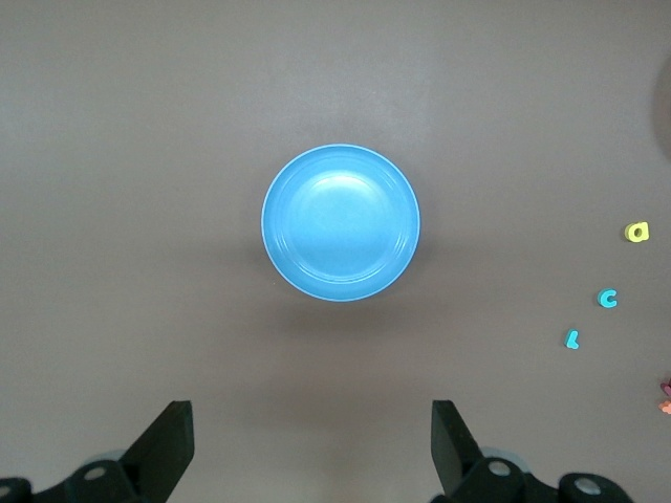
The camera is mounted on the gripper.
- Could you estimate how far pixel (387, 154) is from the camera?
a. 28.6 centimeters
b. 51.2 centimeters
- b.
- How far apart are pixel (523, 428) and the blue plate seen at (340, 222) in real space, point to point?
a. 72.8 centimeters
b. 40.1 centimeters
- b.
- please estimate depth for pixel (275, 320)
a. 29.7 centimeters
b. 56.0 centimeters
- b.
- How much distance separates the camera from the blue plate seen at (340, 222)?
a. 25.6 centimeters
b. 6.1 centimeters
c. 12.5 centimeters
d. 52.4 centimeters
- d.
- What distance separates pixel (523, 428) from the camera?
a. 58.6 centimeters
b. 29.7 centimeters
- a.
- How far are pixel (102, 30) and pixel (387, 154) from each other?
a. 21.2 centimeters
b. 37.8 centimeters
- b.
